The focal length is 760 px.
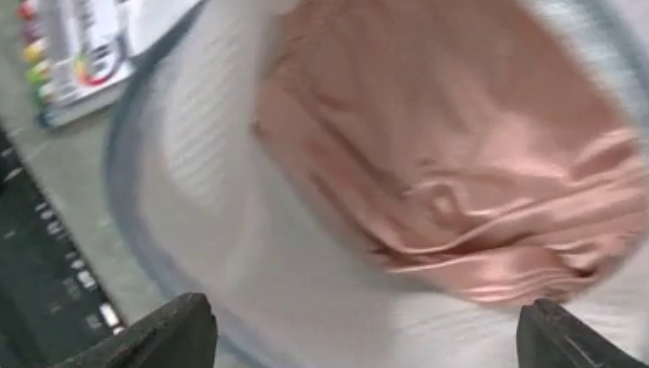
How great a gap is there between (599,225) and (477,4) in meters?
0.083

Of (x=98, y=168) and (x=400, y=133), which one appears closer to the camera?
(x=400, y=133)

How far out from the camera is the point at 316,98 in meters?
0.274

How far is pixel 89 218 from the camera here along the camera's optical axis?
1.205ft

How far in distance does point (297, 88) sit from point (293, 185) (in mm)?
35

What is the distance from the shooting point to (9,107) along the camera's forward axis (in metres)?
0.401

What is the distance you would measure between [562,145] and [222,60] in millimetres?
111

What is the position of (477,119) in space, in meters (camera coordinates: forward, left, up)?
(0.259, -0.053, 0.022)

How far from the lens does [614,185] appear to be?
0.232 m

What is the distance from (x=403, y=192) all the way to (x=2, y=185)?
220 mm

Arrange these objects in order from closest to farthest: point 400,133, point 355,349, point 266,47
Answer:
1. point 355,349
2. point 266,47
3. point 400,133

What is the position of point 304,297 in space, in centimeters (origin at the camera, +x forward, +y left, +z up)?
(25.0, 0.6, -3.8)

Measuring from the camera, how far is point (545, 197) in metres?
0.242

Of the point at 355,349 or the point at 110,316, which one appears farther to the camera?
the point at 110,316

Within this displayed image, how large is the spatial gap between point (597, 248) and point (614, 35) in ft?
0.340

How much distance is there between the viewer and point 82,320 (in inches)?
13.93

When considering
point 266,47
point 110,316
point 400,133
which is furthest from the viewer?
point 110,316

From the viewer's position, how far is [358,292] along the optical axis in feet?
0.858

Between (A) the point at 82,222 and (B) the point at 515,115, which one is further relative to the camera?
(A) the point at 82,222

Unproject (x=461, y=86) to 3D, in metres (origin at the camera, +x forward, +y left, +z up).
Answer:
(0.260, -0.048, 0.034)

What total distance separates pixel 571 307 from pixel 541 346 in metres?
0.108

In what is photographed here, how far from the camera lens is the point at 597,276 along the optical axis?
22.7 cm

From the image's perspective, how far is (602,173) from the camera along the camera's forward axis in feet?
0.770
